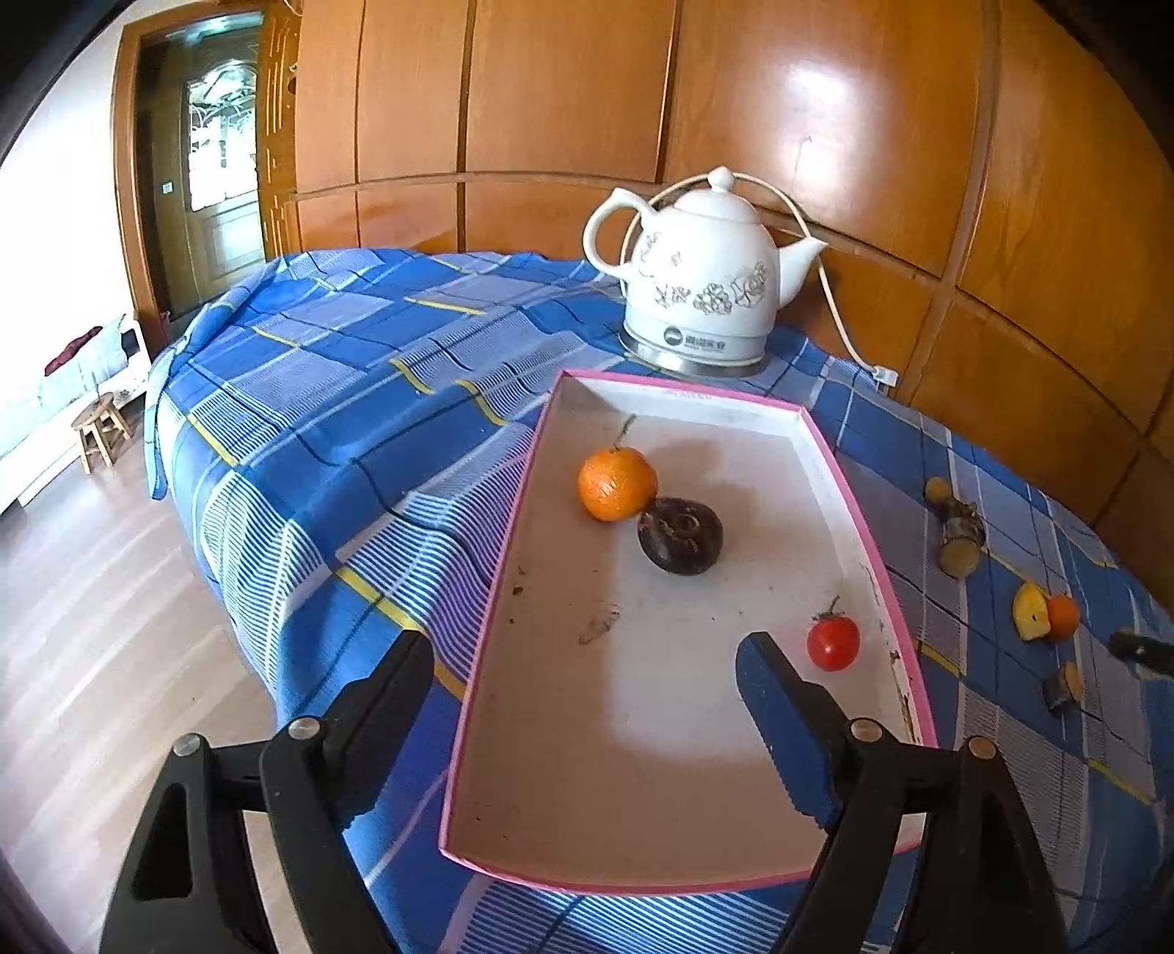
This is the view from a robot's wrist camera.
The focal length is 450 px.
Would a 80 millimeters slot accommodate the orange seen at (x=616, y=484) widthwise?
Yep.
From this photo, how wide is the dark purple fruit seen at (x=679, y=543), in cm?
4.3 centimeters.
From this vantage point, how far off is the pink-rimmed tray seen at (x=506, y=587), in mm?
191 millimeters.
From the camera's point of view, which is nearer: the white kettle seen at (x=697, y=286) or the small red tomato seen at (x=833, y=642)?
The small red tomato.
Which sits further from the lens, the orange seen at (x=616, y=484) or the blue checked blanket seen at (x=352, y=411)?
The blue checked blanket.
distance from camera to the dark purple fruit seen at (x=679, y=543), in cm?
20.4 centimeters.
